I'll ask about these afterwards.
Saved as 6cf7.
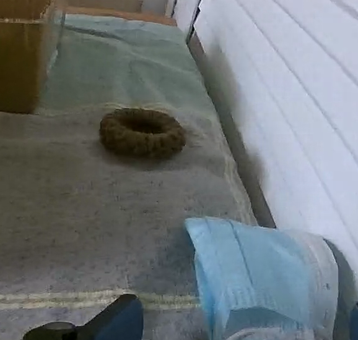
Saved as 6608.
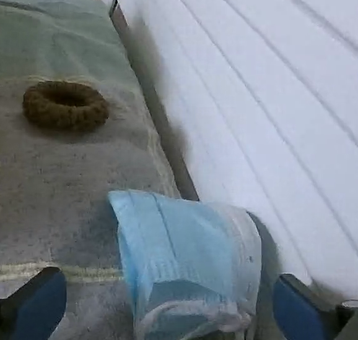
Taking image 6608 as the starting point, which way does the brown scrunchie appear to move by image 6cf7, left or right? right
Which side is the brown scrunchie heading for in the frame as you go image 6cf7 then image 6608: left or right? left
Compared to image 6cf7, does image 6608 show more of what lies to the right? yes
